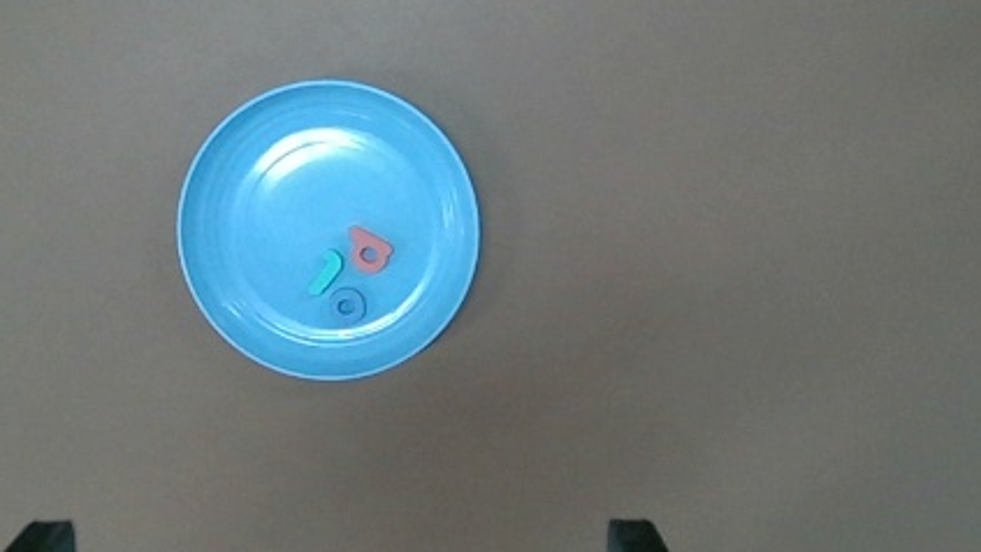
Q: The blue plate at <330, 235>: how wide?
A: 19.7 cm
